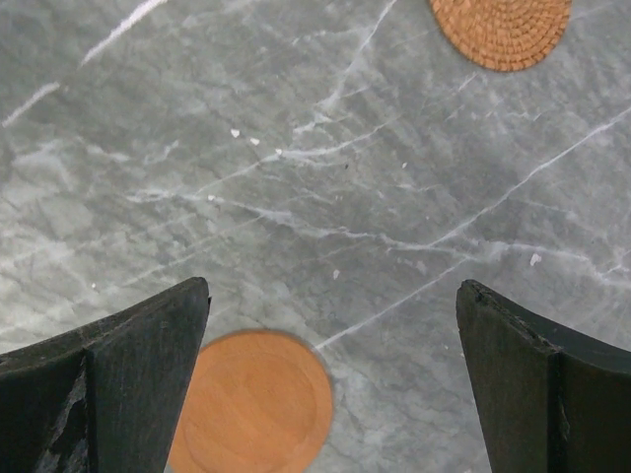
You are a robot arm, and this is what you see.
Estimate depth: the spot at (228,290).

22.8 centimeters

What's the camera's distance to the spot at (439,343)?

26.2 centimeters

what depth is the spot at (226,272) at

22.7 centimeters

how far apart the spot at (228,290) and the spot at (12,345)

9.8 centimeters

